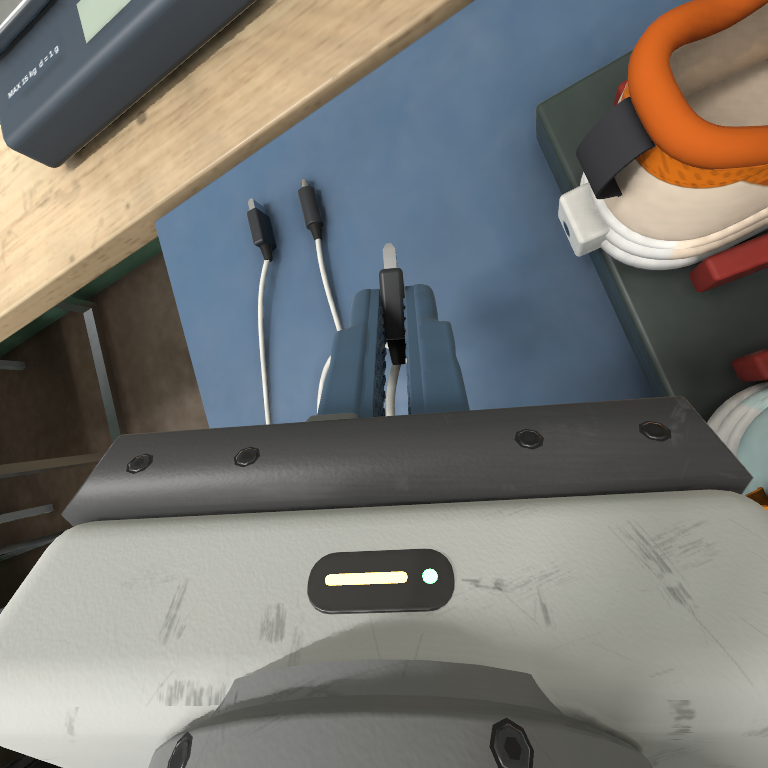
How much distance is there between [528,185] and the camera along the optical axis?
0.233 metres

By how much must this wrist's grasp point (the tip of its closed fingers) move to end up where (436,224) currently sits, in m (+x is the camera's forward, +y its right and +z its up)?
(0.090, 0.028, 0.069)

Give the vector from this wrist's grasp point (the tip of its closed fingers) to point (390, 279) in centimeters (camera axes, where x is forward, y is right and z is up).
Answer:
(-1.2, -0.2, 0.9)

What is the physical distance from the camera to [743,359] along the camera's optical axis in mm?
163

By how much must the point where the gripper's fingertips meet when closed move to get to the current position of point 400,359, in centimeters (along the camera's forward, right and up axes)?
(-0.2, 0.2, -2.0)

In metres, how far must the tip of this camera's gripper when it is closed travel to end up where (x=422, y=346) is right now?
0.046

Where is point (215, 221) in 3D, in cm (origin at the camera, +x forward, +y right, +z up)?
(31.4, -12.9, 12.5)

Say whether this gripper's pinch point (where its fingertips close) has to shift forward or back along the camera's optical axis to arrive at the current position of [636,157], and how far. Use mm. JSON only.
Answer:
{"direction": "back", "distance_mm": 37}

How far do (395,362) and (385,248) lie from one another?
42mm

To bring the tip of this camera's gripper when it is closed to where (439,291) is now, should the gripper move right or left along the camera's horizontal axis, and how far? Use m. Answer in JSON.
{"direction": "right", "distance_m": 0.030}

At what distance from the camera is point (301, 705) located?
0.039 meters

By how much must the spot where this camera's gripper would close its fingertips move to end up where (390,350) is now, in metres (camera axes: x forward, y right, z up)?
(-0.002, -0.002, -0.016)

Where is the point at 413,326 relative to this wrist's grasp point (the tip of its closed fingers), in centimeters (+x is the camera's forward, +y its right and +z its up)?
(-3.1, 0.5, -1.1)

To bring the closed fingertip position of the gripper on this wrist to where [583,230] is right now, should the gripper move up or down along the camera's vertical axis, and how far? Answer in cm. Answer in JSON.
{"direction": "up", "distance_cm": 3.6}

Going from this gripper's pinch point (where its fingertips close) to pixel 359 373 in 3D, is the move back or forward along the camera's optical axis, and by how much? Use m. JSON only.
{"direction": "back", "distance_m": 0.049}

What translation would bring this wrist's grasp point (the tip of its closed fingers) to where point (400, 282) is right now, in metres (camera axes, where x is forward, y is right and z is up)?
(-0.012, 0.002, 0.008)

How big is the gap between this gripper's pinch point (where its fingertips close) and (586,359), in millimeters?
120

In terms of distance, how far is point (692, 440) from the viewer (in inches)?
2.63
